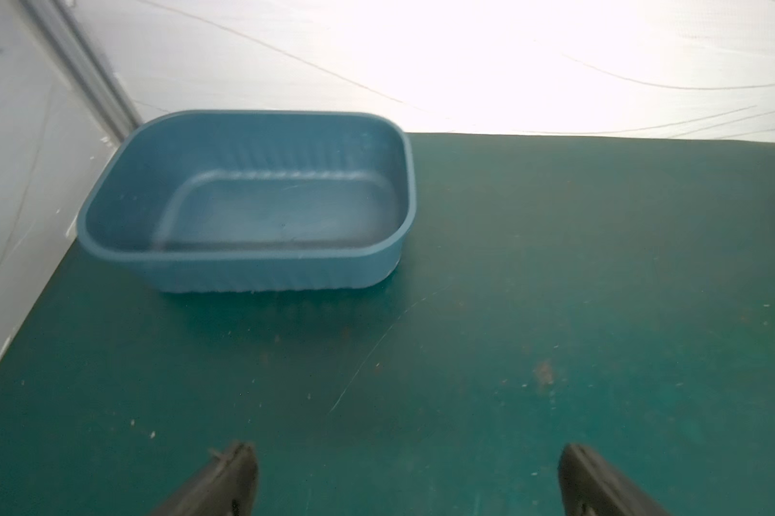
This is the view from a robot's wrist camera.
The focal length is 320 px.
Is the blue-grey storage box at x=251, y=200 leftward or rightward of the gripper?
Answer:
left
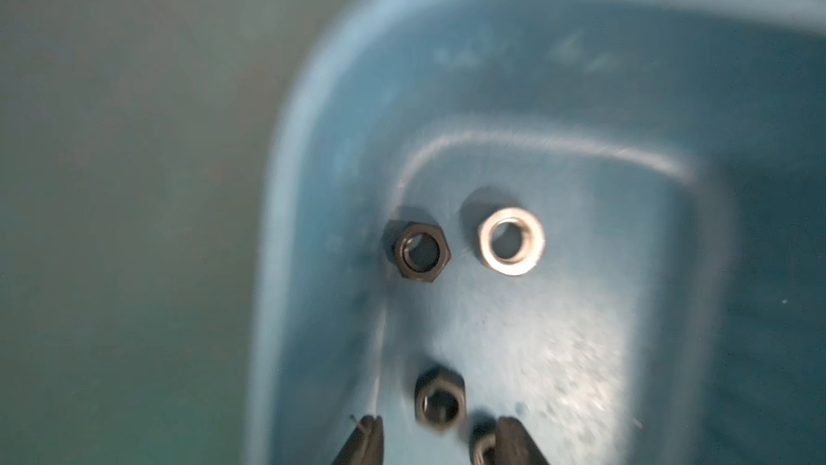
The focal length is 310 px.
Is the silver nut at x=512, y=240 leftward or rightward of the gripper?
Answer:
right
